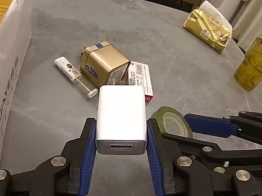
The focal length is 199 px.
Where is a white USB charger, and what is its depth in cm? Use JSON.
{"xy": [121, 116], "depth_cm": 11.5}
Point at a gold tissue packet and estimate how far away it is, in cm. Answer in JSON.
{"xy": [210, 28], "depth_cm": 49.3}
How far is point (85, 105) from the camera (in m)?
0.259
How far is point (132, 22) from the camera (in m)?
0.457
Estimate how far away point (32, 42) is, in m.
0.313
